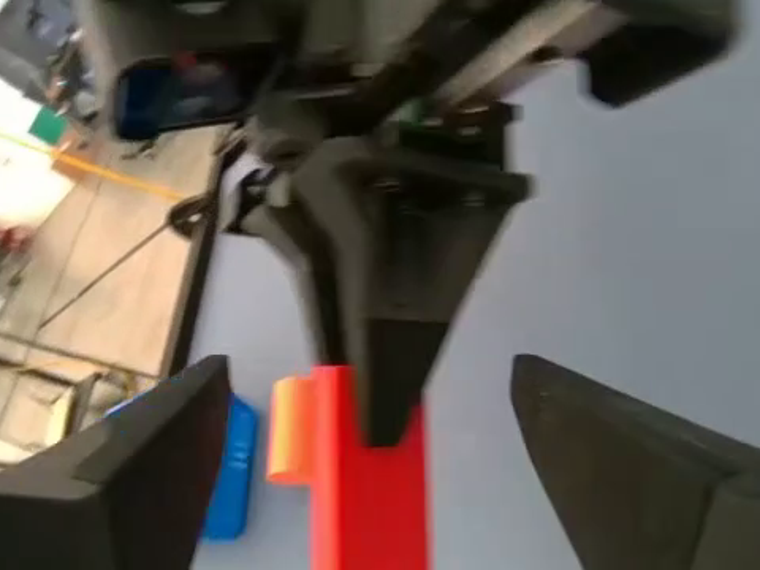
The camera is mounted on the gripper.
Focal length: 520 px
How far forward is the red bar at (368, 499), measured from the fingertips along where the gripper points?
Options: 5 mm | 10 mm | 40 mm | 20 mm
20 mm
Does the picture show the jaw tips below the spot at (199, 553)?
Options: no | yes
no
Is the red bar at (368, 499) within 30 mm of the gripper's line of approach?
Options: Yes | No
No
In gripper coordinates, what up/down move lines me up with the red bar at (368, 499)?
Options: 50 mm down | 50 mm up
50 mm down
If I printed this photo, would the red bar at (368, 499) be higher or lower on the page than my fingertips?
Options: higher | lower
lower
